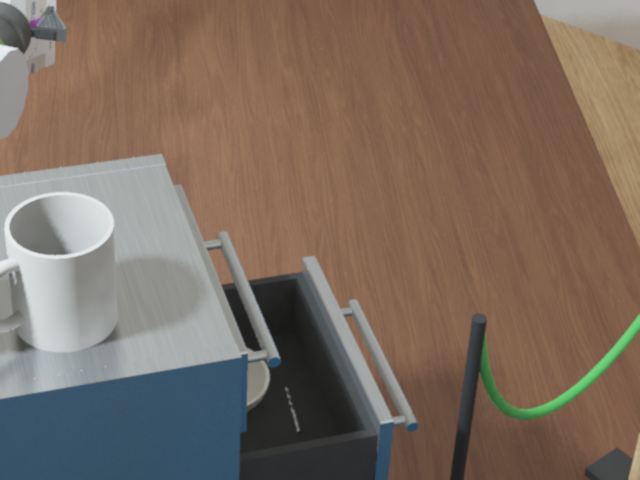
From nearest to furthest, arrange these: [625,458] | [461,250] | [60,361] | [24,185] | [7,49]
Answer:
[60,361], [24,185], [7,49], [625,458], [461,250]

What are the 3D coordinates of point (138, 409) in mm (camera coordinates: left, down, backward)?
(135, 126, -1193)

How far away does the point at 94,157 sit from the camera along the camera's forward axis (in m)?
2.30

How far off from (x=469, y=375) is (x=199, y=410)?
32.1 cm

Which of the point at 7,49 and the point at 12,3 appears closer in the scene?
the point at 7,49

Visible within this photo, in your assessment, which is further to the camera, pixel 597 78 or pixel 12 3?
pixel 597 78

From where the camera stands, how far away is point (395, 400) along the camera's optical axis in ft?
4.58

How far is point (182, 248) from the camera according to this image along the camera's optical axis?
1.29 meters

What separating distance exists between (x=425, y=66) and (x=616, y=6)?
171.1cm

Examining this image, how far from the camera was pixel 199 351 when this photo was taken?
119.5 centimetres

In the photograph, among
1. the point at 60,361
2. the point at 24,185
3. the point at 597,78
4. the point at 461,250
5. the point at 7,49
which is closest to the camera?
the point at 60,361

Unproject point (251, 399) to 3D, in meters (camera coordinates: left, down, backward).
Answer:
(0.062, 0.143, -1.441)

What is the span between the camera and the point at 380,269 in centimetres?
213.1

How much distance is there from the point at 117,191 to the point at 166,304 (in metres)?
0.15

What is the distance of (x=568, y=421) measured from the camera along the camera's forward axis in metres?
1.92

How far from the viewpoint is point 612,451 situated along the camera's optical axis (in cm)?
186.3

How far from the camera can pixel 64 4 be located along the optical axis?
263.5 cm

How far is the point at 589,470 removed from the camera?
1840 mm

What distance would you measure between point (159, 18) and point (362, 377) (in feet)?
4.51

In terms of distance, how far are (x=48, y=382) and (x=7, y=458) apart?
0.233 feet

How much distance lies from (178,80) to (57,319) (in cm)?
133.7

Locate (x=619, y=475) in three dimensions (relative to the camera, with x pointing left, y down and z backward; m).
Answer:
(-0.342, 0.269, -1.833)

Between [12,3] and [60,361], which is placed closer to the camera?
[60,361]
